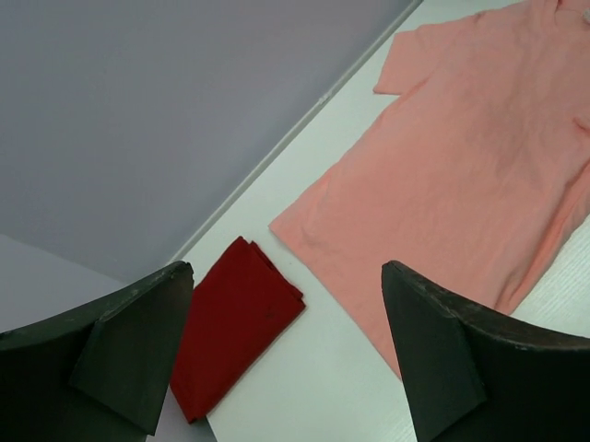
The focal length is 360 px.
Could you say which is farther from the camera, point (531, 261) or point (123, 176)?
point (123, 176)

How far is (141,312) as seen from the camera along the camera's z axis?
0.106m

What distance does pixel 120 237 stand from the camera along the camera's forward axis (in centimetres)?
75.0

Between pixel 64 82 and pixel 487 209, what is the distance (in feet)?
2.212

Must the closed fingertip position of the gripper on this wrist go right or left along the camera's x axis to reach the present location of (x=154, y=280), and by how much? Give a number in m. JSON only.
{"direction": "left", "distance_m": 0.041}

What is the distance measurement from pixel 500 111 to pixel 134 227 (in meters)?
0.723

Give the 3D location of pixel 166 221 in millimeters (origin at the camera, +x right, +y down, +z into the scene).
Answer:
(-289, -11, 793)

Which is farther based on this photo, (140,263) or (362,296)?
(140,263)

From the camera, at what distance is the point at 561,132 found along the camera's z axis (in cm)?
52.0

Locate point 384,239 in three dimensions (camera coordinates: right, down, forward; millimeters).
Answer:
(141, 22, 584)

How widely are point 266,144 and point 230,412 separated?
1.827ft

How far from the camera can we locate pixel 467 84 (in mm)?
638

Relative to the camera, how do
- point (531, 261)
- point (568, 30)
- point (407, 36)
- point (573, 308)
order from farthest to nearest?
point (407, 36) → point (568, 30) → point (531, 261) → point (573, 308)

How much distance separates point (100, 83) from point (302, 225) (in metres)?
0.419

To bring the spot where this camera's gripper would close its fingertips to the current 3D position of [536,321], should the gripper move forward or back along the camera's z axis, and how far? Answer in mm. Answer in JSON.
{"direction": "forward", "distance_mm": 281}

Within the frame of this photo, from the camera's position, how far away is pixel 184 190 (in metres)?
0.778

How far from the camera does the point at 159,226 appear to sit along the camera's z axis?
789 mm

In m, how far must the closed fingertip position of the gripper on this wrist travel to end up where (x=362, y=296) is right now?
0.432

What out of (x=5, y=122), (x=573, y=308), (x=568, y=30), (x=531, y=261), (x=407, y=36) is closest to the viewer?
(x=573, y=308)

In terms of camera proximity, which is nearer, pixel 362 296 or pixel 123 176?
pixel 362 296

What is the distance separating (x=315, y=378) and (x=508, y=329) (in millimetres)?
501

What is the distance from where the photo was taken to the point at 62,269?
0.667 meters

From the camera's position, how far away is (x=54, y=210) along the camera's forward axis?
0.650 meters

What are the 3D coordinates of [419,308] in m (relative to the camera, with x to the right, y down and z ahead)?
(0.035, 0.023, 0.102)

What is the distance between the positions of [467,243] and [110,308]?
0.513 m

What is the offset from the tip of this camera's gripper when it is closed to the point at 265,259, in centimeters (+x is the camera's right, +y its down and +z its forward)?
(-5.5, 4.5, 52.8)

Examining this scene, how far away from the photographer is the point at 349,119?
2.481ft
